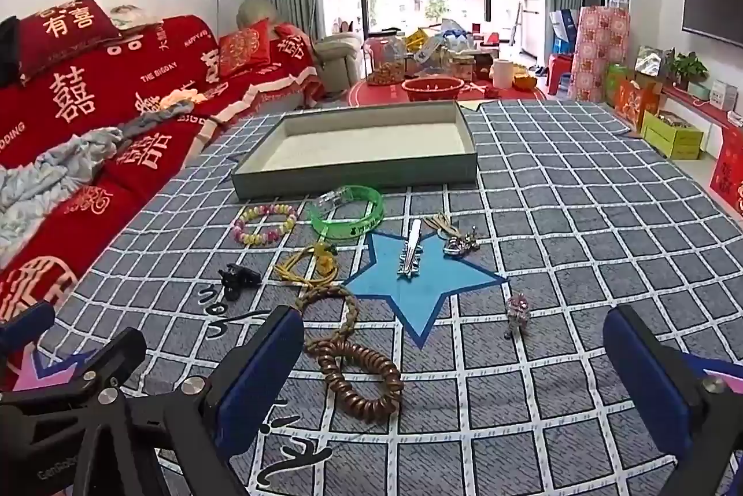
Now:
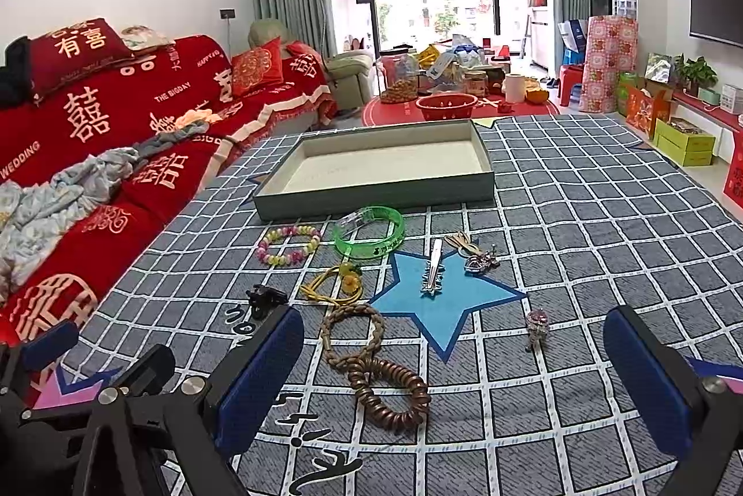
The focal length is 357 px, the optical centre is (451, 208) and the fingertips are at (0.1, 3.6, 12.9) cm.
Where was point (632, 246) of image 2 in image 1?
[617, 234]
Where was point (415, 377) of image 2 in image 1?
[388, 363]
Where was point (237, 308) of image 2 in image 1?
[210, 288]
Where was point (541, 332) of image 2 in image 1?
[521, 319]
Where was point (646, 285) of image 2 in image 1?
[632, 273]
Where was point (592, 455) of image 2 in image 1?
[574, 450]
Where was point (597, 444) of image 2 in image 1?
[578, 438]
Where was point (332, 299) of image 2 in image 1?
[306, 280]
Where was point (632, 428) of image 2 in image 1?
[615, 422]
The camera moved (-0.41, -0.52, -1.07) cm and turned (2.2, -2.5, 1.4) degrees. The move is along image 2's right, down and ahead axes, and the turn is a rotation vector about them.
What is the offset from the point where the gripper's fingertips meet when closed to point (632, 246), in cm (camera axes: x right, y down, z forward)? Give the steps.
Match in image 1: (617, 234)
Lens distortion: too large to triangulate
Depth by eye ≈ 31.2 cm
Right of the camera ≈ 17.5 cm
Down from the camera ≈ 3.7 cm
Offset = (right, down, depth) - fingertips = (17.5, 3.7, 31.2) - (0.1, 3.6, 12.9) = (17.4, 0.1, 18.3) cm
Is that point where the fingertips would close? no
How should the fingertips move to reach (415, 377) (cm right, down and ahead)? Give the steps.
Match in image 1: (388, 363)
Lens distortion: too large to triangulate
Depth by eye ≈ 19.6 cm
Right of the camera ≈ -2.2 cm
Down from the camera ≈ 10.2 cm
Offset = (right, down, depth) - fingertips = (-2.2, 10.2, 19.6) - (0.1, 3.6, 12.9) = (-2.3, 6.6, 6.7) cm
Is that point where the fingertips would close? no
